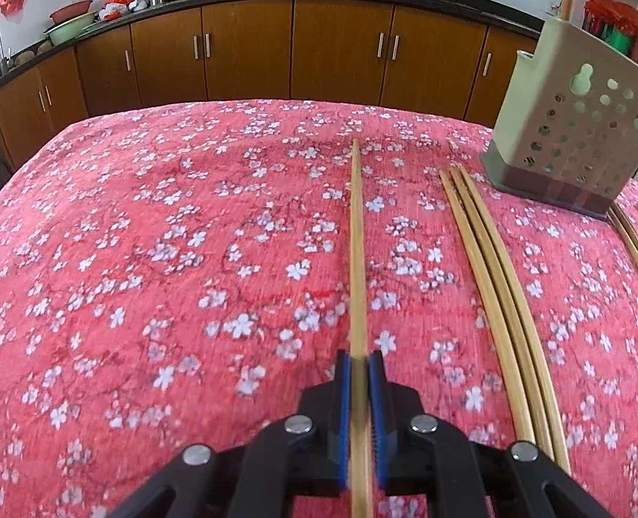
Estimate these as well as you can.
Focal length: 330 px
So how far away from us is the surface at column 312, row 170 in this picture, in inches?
8.7 in.
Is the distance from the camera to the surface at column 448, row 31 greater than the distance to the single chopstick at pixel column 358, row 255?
Yes.
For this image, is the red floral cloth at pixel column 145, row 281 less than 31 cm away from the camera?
Yes.
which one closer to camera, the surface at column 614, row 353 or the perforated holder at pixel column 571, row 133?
The surface at column 614, row 353.
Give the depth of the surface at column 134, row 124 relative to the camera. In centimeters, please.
28.7 cm.
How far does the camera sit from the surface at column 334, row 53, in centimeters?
112.1 cm.
